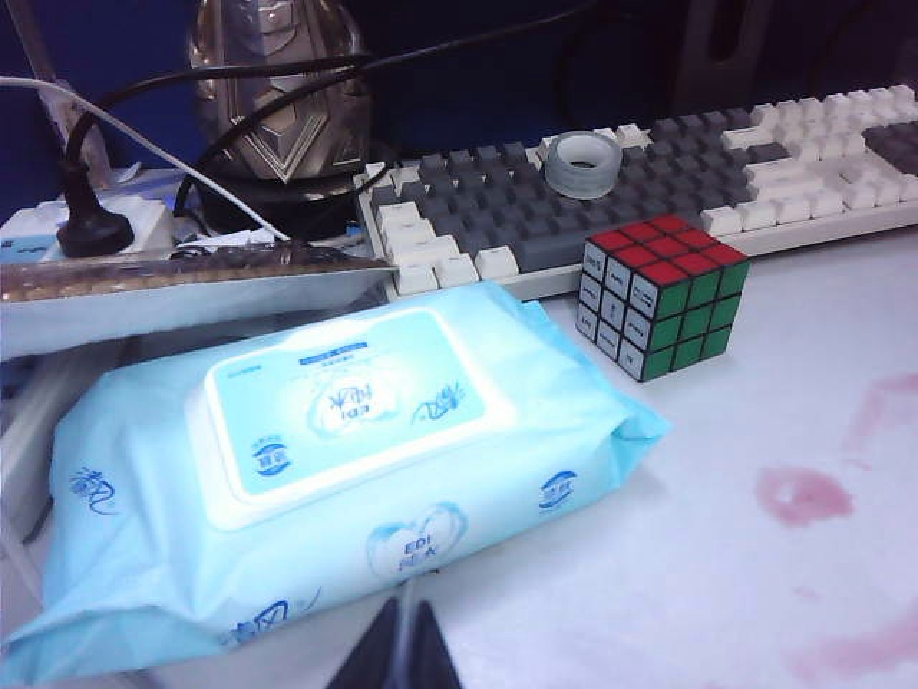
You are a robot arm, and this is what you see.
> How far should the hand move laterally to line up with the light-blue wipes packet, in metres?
left 0.036 metres
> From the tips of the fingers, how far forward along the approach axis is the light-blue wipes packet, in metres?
0.106 metres
